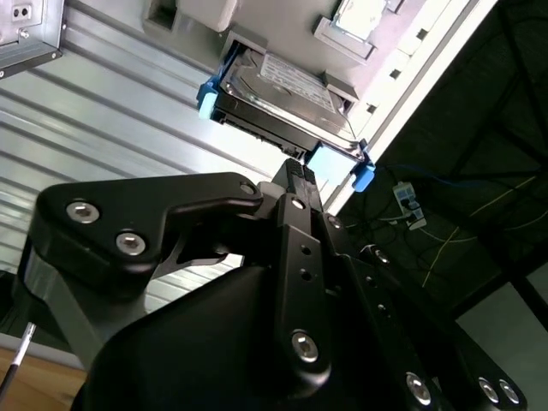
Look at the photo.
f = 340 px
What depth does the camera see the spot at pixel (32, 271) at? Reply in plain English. It's 7.5 cm away.
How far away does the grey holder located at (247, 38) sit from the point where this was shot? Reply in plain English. I'd estimate 28.1 cm.
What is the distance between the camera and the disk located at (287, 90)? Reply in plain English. The disk located at (287, 90) sits about 23.4 cm away.
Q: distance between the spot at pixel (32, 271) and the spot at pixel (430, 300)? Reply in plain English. Just about 11.0 cm.
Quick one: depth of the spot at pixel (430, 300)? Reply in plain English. Roughly 10.7 cm.
